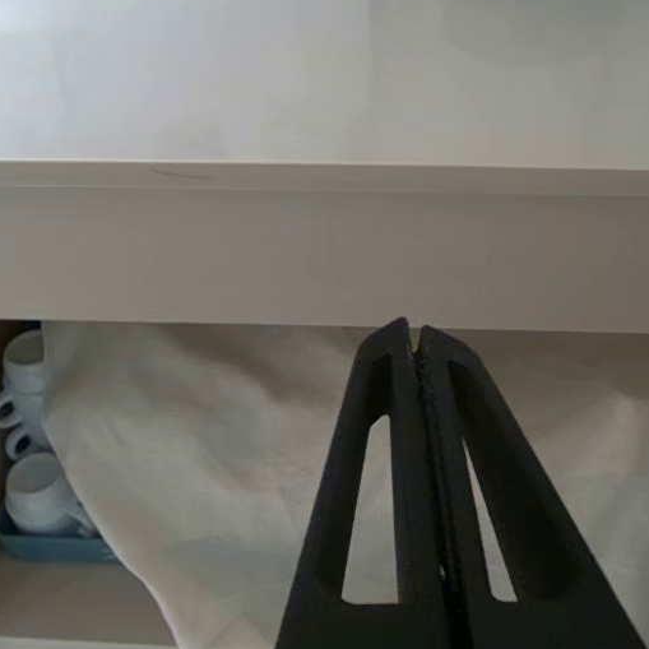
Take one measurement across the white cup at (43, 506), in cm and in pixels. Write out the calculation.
True size ≈ 7.6 cm
Endpoints: (19, 461), (57, 532)
Size in pixels = √((57 - 19)² + (532 - 461)²) = 81 px
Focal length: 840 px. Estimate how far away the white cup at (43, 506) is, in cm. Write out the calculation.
Depth = focal length × true size / size in pixels = 840 × 7.6 / 81 = 78.8 cm
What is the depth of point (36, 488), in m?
0.772
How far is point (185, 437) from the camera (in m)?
0.715
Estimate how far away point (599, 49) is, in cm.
46.1
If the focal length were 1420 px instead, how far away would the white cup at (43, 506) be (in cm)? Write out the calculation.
Depth = focal length × true size / size in pixels = 1420 × 7.6 / 81 = 133.2 cm
